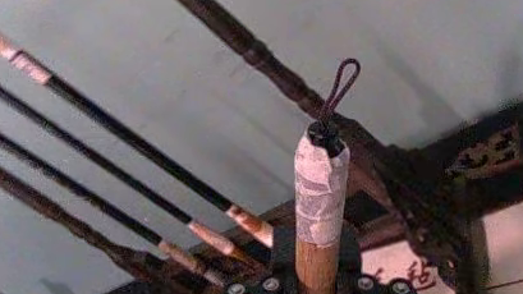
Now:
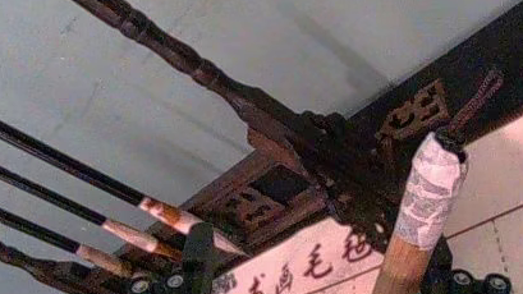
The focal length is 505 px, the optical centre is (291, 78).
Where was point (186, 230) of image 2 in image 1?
[266, 239]
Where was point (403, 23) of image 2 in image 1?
[486, 68]
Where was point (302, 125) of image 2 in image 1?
[387, 157]
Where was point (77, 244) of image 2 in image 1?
[159, 238]
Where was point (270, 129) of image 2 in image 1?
[361, 159]
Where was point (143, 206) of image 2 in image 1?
[230, 212]
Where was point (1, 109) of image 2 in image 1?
[96, 102]
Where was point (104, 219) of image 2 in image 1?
[190, 218]
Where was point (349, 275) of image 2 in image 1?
out of view
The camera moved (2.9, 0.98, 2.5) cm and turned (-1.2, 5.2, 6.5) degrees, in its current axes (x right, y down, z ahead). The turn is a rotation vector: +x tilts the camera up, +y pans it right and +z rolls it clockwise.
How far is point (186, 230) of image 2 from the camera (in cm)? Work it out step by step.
Match in image 1: (266, 239)
Lens distortion: small
Corrected for the turn = (266, 239) rotated by (1.2, -5.2, -6.5) degrees = (238, 233)
Disparity in x = 238 − 186 = 52 px
Pixels from centre = 238 − 291 = -53 px
Depth = (focal length × move right − pixels from centre × move ahead) / disparity = (505 × 2.9 − (-53) × 2.5) / 52 = (1464.5 − (-132.5)) / 52 = 1597 / 52 = 30.7 cm
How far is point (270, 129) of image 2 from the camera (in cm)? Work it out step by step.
Match in image 1: (361, 159)
Lens distortion: small
Corrected for the turn = (361, 159) rotated by (1.2, -5.2, -6.5) degrees = (323, 142)
Disparity in x = 323 − 270 = 53 px
Pixels from centre = 323 − 291 = 32 px
Depth = (focal length × move right − pixels from centre × move ahead) / disparity = (505 × 2.9 − 32 × 2.5) / 53 = (1464.5 − 80) / 53 = 1384.5 / 53 = 26.1 cm
